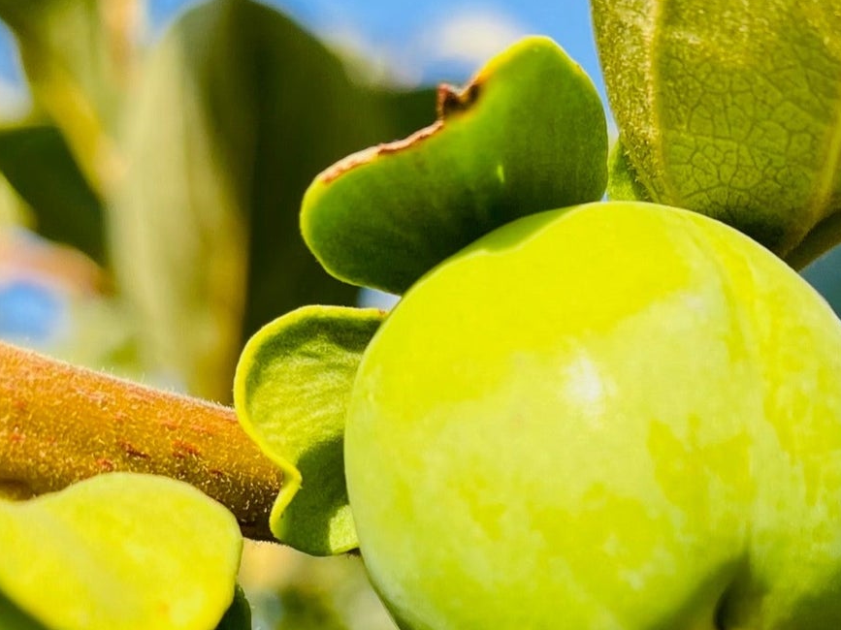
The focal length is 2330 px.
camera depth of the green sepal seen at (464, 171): 18cm
